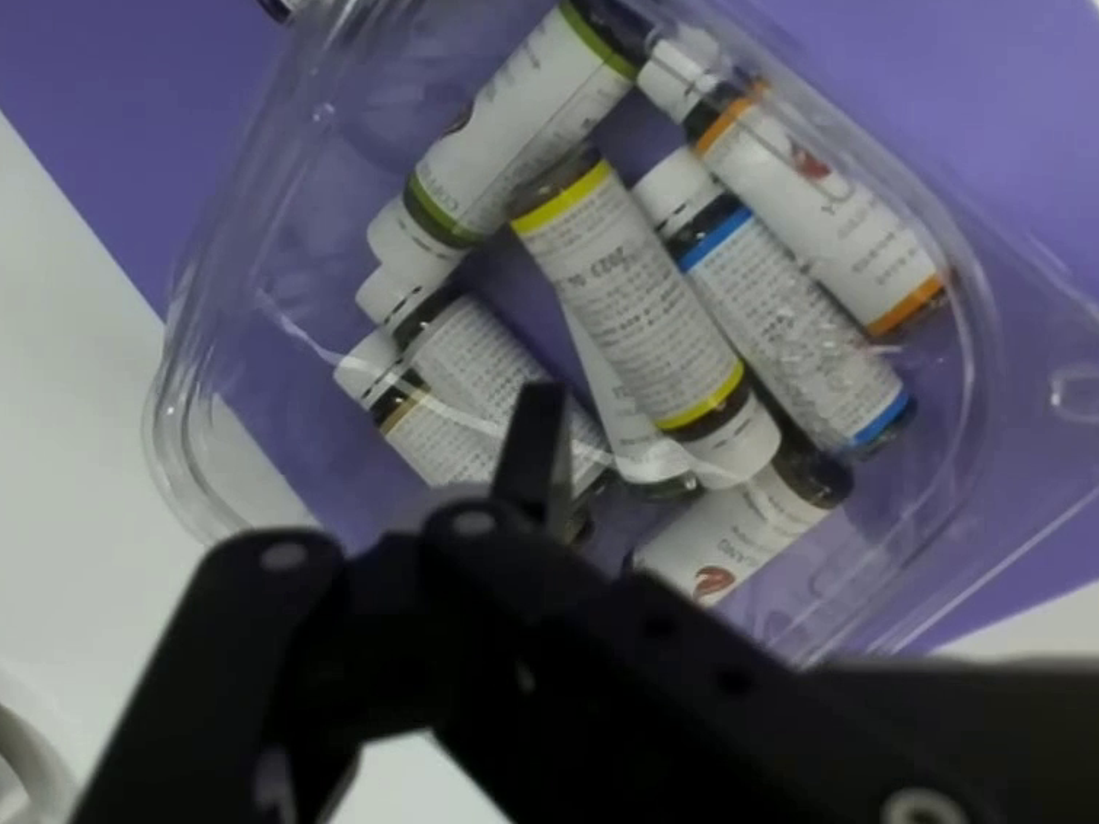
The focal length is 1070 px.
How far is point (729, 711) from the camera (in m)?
0.082
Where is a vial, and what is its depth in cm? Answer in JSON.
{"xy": [582, 229], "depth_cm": 21.6}
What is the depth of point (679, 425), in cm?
23.4
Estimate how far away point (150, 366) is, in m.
0.335
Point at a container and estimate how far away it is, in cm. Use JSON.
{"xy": [1029, 374], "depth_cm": 18.0}
